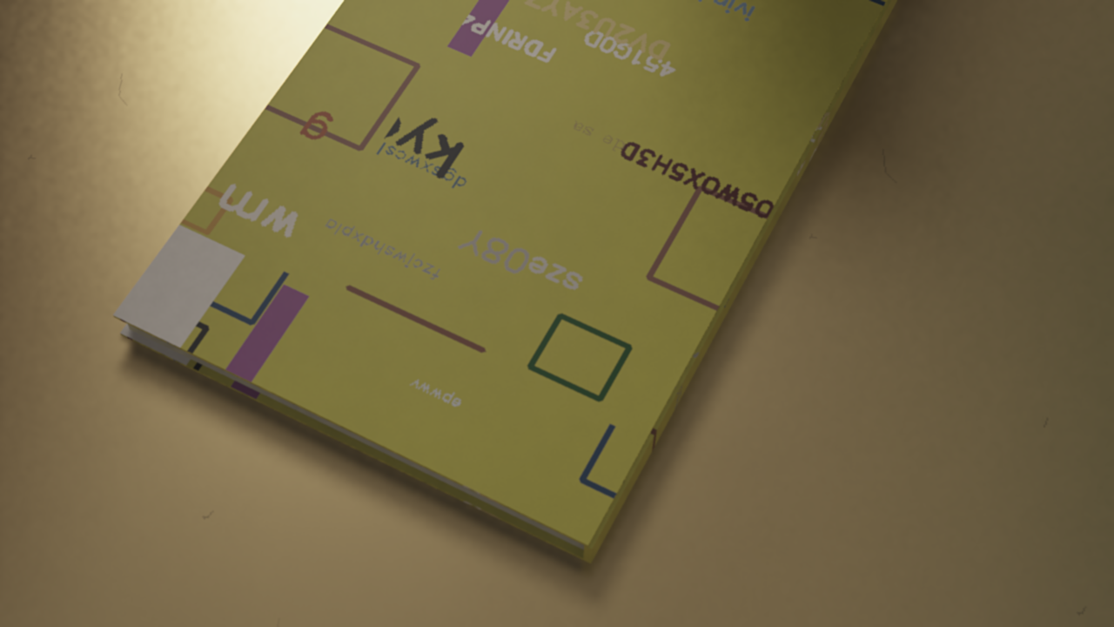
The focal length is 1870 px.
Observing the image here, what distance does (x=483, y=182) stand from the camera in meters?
0.481

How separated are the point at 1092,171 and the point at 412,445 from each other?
0.197 m

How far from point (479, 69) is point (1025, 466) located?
17.4cm

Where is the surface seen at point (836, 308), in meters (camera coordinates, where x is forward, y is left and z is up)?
(0.475, -0.071, 0.001)

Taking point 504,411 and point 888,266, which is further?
point 888,266

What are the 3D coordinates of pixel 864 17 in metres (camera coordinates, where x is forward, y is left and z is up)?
(0.509, -0.084, 0.080)

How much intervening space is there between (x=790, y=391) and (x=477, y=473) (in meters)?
0.082

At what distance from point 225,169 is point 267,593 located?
113mm

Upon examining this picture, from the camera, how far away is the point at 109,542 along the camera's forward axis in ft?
1.449

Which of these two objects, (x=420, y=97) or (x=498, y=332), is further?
(x=420, y=97)

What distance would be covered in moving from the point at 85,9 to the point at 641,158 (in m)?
0.163

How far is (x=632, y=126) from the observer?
0.490m

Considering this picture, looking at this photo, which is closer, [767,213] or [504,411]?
[504,411]

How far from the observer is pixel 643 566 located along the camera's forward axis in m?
0.440

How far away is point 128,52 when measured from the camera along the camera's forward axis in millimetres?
512

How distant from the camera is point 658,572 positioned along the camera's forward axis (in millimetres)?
440

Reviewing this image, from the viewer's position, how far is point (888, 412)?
46.1 centimetres

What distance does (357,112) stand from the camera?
0.491 m

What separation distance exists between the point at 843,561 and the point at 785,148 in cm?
11.1

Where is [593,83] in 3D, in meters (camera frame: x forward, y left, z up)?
(0.497, -0.010, 0.061)

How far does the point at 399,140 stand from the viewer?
487mm
